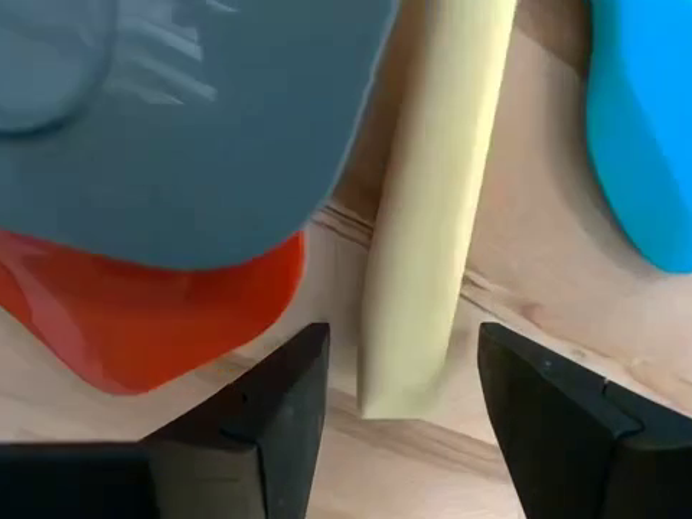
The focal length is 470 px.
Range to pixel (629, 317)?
11.0 cm
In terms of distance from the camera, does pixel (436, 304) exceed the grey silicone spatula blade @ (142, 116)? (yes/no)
Yes
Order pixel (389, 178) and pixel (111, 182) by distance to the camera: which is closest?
Pixel (111, 182)
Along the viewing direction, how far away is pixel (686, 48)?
7.6 cm
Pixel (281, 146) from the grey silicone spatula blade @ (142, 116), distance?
1.8 cm
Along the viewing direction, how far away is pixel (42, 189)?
6.3 cm
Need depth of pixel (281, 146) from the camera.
6.3 cm
